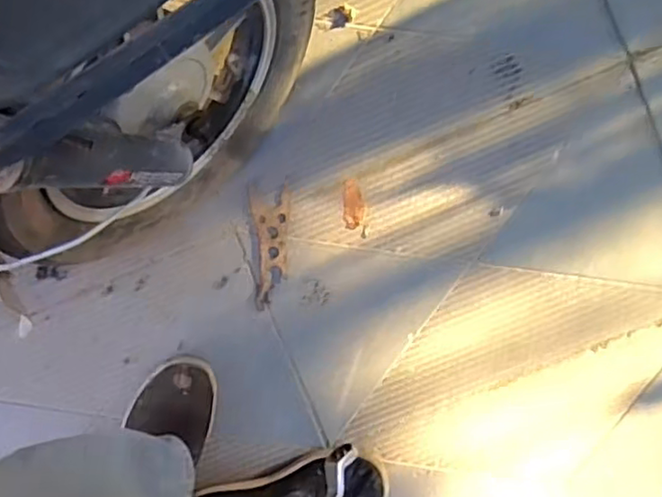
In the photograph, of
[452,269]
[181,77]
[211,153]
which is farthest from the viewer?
[452,269]

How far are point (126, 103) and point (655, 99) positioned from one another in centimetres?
58.9

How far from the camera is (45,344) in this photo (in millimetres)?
813

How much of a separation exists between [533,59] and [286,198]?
1.068 ft

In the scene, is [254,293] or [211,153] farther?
[254,293]

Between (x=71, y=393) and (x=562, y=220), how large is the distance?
639mm

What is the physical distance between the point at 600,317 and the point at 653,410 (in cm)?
13.1

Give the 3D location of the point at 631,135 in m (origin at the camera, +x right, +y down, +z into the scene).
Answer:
(0.345, -0.129, 0.755)

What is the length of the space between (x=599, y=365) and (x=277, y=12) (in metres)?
0.55

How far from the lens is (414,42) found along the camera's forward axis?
76.2 centimetres

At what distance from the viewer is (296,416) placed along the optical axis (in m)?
0.81

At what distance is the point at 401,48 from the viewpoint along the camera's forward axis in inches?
30.10

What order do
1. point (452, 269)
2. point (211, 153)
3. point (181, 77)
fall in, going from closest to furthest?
1. point (181, 77)
2. point (211, 153)
3. point (452, 269)

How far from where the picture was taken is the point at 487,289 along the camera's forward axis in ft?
2.59

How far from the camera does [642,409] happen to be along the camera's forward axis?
799mm

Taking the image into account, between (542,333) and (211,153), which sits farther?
(542,333)

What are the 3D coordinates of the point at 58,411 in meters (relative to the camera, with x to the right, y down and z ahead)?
(-0.347, 0.208, 0.832)

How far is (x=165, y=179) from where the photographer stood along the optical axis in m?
0.54

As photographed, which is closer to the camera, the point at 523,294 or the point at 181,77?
the point at 181,77

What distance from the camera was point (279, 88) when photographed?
71.3cm

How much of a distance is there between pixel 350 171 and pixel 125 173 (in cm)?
34.5

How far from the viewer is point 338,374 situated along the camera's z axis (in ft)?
2.64

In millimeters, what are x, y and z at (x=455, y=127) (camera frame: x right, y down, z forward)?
(145, -141, 768)
